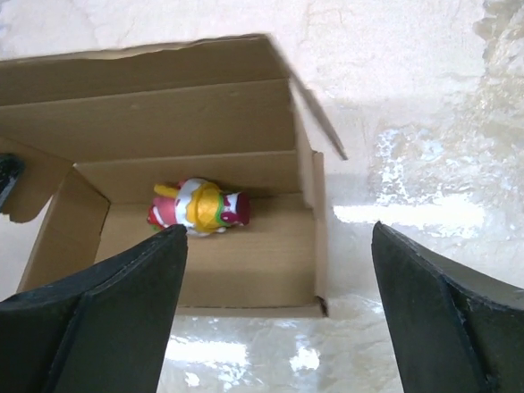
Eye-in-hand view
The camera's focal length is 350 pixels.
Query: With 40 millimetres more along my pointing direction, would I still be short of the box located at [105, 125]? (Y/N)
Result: Y
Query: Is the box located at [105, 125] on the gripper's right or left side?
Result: left
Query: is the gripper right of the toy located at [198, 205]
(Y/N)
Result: Y
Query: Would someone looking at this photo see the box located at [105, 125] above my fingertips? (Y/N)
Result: Y.
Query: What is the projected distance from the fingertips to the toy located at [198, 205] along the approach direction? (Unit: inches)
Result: Approximately 2.2 inches.
